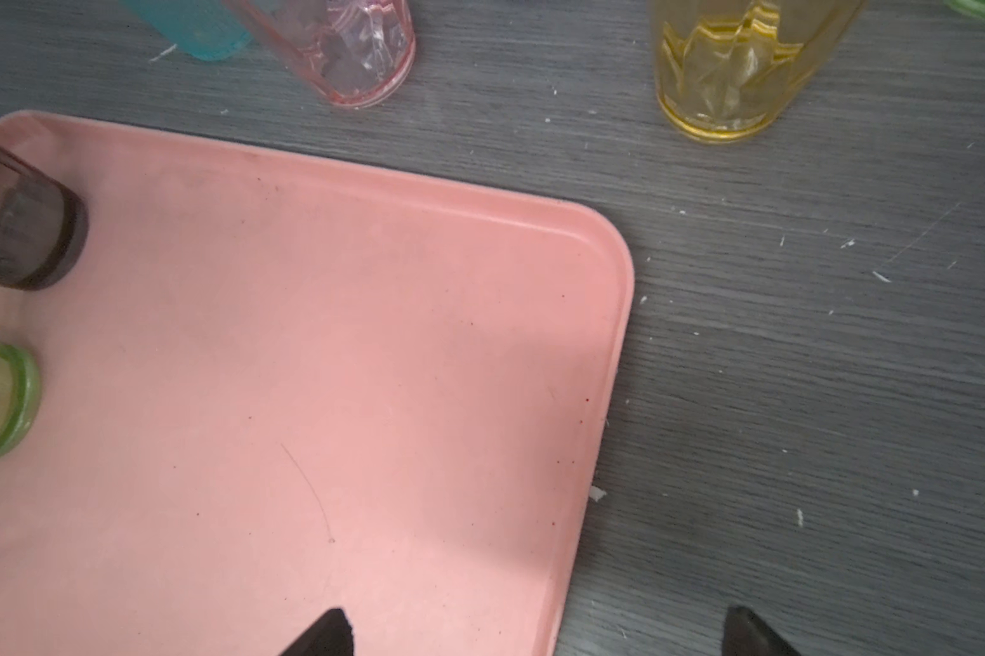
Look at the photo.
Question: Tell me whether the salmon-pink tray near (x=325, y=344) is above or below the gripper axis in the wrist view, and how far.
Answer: 1.1 cm up

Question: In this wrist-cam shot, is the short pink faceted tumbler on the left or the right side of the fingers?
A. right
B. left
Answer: B

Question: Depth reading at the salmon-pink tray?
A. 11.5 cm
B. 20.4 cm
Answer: B

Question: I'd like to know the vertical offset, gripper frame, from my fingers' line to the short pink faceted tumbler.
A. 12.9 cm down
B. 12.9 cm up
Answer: B

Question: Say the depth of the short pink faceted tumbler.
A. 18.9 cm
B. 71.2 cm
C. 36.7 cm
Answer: A

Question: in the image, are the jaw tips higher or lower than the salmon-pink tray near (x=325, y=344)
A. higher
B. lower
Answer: B

